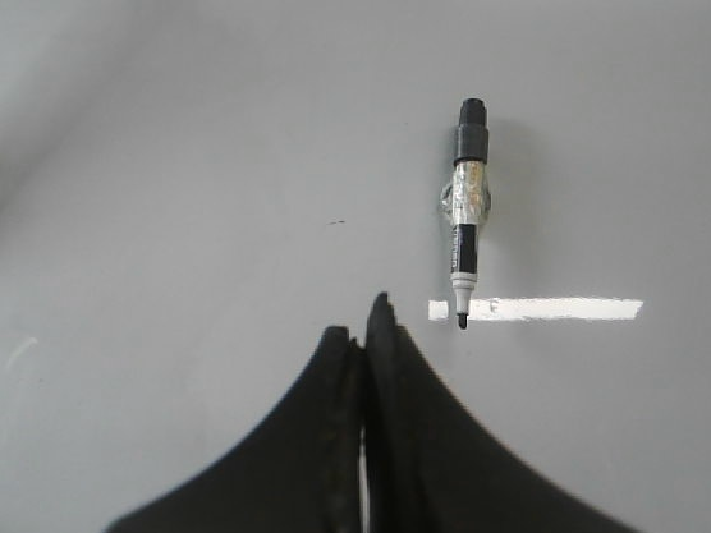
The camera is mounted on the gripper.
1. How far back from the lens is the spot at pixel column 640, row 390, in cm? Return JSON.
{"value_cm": 36.1}
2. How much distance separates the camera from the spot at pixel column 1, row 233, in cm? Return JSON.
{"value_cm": 38.4}
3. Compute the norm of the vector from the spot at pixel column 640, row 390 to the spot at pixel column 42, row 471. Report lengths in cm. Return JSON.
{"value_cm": 34.0}
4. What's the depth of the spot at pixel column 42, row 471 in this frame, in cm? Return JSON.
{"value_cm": 36.6}
